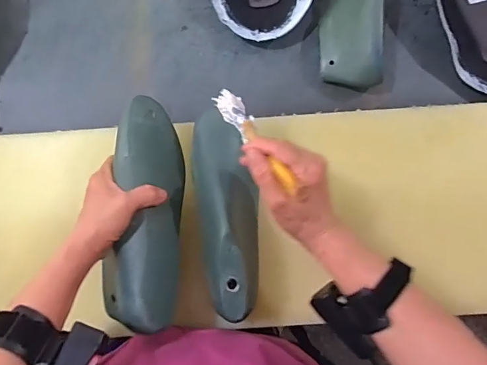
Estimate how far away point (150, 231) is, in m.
0.423
